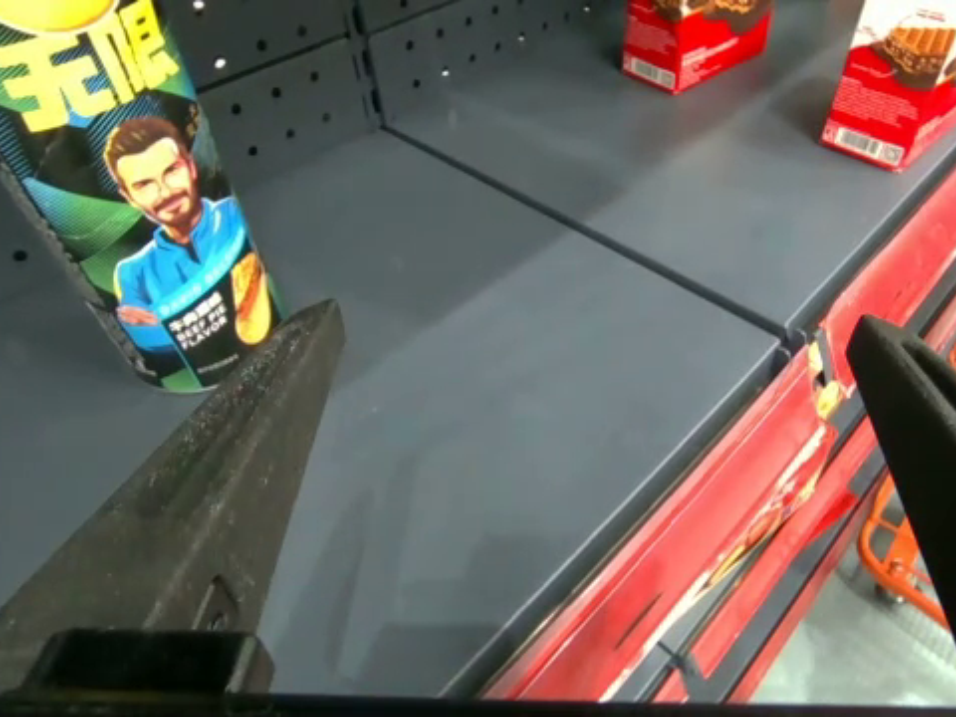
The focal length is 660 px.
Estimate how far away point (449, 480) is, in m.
0.25
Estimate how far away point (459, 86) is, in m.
0.46
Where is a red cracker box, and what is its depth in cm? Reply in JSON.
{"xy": [927, 48], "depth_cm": 34.6}
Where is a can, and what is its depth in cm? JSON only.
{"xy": [58, 70], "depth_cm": 18.8}
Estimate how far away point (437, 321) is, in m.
0.31
